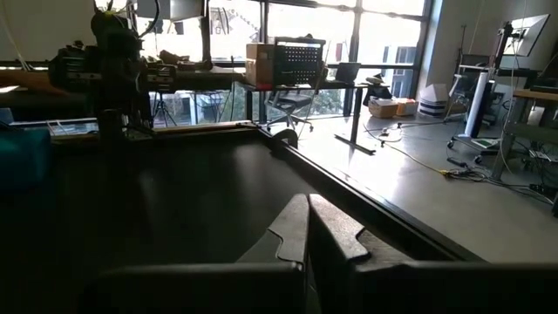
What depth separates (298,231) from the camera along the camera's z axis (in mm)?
73

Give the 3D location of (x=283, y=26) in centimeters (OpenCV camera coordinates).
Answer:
(-0.5, -176.3, 378.3)

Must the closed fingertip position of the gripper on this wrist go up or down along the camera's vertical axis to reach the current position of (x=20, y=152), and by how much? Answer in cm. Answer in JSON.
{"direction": "up", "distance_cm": 2.8}

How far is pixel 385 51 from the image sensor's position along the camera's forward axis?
483.1cm

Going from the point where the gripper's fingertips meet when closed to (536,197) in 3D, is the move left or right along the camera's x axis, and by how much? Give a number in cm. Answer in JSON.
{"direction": "right", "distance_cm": 216.4}

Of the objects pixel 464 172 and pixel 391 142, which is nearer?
pixel 464 172

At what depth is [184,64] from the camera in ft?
3.632

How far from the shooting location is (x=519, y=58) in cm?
273.8

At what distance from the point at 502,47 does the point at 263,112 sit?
2.669 meters

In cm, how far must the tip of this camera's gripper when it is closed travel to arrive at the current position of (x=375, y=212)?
34.6

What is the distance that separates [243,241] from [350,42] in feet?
15.000

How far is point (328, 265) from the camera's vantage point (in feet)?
0.244

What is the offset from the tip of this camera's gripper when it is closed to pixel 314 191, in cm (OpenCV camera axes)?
(4.3, 4.1, 39.9)

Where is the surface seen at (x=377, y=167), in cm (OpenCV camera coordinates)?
(99.2, 9.4, 299.3)

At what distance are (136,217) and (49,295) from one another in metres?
0.140

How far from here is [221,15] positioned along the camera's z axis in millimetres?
3237

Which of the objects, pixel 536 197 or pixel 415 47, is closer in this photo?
pixel 536 197

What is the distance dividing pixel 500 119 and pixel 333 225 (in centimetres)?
504.7

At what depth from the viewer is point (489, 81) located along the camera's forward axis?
3452 millimetres

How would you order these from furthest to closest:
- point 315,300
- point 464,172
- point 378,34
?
point 378,34, point 464,172, point 315,300

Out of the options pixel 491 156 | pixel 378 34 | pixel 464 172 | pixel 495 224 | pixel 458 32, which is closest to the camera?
pixel 495 224

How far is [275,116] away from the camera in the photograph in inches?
152.98

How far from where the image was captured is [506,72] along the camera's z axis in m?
2.786

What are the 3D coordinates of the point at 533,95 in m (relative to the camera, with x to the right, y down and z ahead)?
(2.149, -0.541, 2.420)

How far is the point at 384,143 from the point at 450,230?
192.6cm

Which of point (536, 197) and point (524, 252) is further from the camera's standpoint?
point (536, 197)

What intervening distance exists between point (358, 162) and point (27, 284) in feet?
9.834
